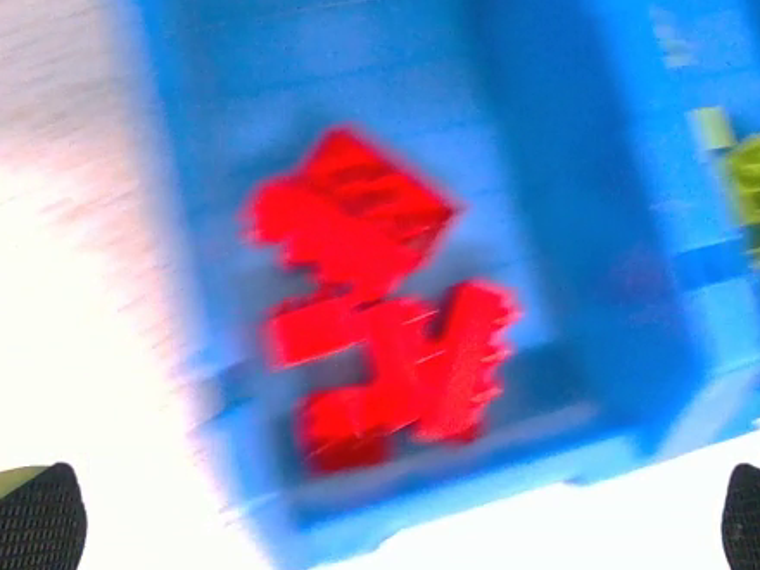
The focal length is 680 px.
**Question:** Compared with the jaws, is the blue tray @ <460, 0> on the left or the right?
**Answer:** right

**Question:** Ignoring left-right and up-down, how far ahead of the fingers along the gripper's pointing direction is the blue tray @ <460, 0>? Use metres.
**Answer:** about 0.265m

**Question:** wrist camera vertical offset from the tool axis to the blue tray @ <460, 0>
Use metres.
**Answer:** 0.038m up

